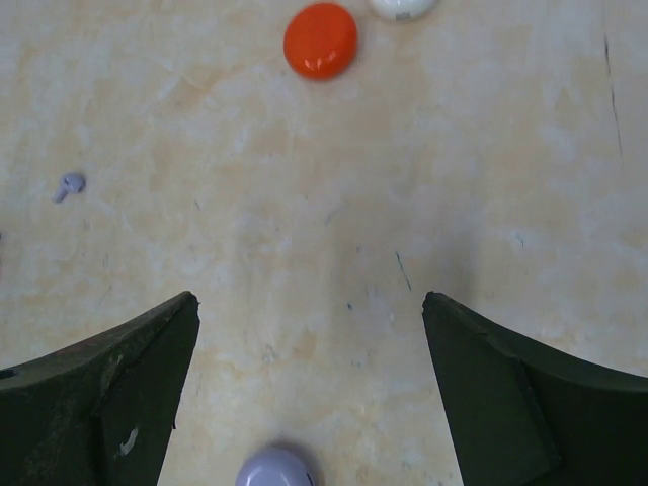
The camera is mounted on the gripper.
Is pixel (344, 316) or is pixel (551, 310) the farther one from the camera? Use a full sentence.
Out of pixel (344, 316) and pixel (551, 310), the one further from the camera is pixel (344, 316).
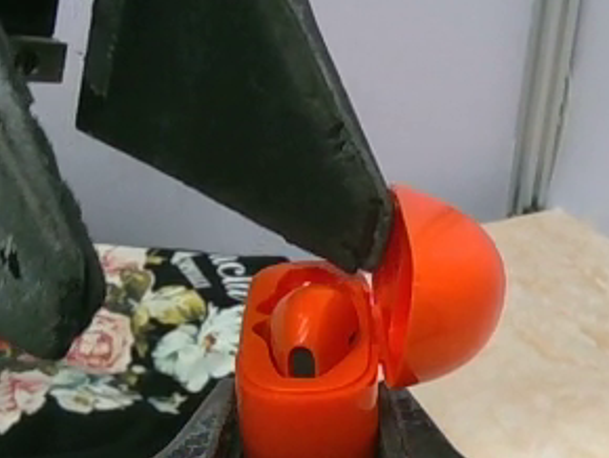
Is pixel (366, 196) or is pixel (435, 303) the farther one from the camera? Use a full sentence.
Out of pixel (366, 196) and pixel (435, 303), the one further from the camera is pixel (366, 196).
